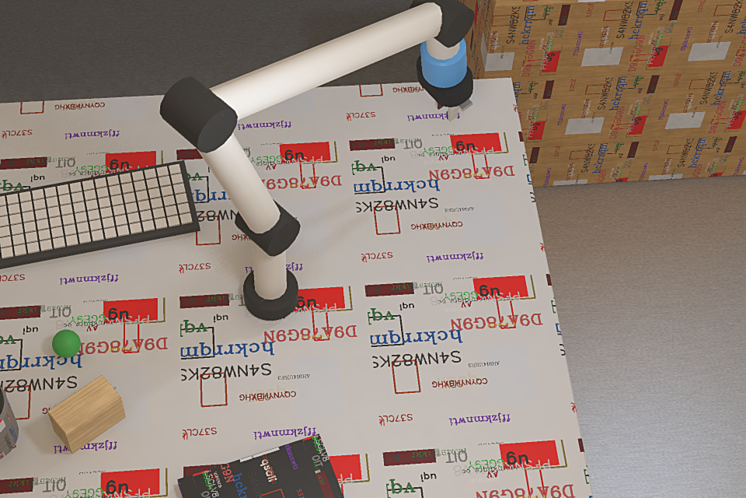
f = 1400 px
Prompt: Seen from the camera, which is farther off, the spot at pixel [131, 30] or the ball seen at [66, 343]?
Response: The spot at pixel [131, 30]

Prompt: Camera-to-spot at pixel [258, 428] range? [meters]
Response: 1.93 metres

Prompt: Tell me how much more distant the spot at pixel [175, 175] is than the block seen at [87, 414]. [meters]
Response: 0.28 metres

